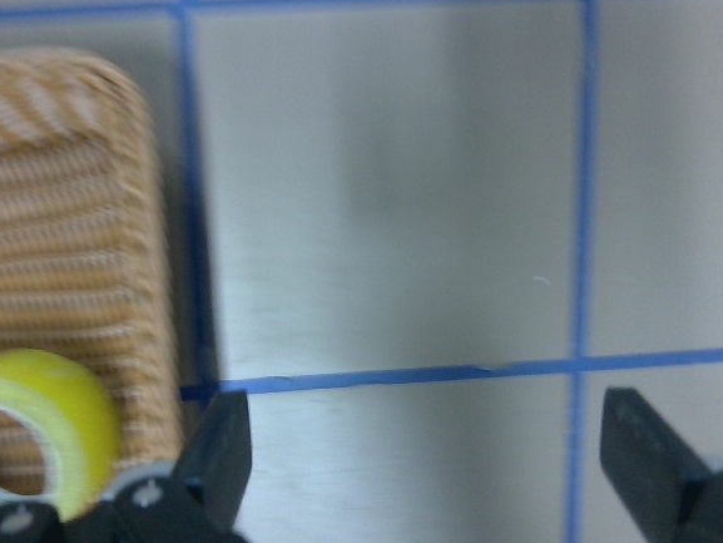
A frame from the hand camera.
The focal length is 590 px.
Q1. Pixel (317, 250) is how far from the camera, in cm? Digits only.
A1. 36.7

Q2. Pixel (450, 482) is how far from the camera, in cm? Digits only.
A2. 39.2

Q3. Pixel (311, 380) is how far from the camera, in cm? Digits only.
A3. 38.0

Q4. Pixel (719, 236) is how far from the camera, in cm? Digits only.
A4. 36.8

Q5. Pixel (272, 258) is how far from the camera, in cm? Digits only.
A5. 36.7

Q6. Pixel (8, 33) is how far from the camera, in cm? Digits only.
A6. 34.5

